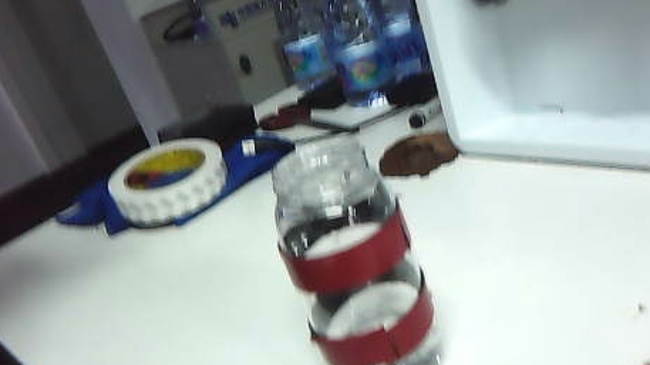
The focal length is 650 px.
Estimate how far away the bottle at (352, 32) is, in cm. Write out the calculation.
Physical span ≈ 6.3 cm
Opposite edges: (328, 40), (378, 25)
Span in the image = sqrt((378 - 328)^2 + (40 - 25)^2) = 52 px
Distance = focal length * physical span / span in the image = 650 * 6.3 / 52 = 78.8 cm
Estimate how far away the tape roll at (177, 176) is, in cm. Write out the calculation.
Physical span ≈ 11.3 cm
Opposite edges: (116, 202), (223, 161)
Span in the image = sqrt((223 - 116)^2 + (202 - 161)^2) = 115 px
Distance = focal length * physical span / span in the image = 650 * 11.3 / 115 = 63.9 cm
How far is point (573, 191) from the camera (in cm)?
46.8
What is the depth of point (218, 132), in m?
0.730
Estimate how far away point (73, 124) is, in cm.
403.0
